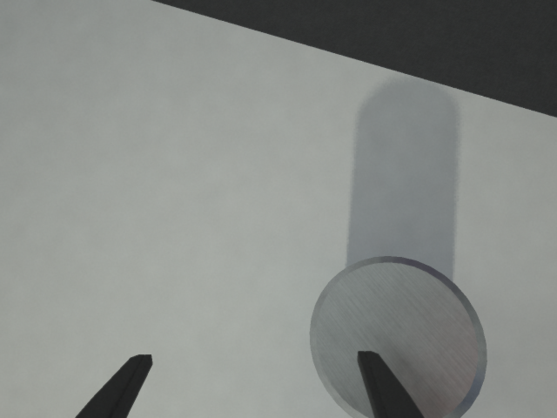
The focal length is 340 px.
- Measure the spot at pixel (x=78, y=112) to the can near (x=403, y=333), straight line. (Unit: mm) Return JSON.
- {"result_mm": 480}
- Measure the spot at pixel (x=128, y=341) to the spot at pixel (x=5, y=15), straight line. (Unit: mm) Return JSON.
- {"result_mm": 682}
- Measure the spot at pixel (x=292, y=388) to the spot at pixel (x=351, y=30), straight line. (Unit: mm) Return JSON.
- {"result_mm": 1516}
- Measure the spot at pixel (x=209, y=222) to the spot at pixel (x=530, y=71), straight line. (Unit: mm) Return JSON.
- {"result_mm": 1305}
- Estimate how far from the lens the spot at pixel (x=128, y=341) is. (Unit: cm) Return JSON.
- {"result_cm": 31}
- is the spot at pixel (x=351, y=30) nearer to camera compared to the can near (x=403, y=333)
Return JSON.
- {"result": false}
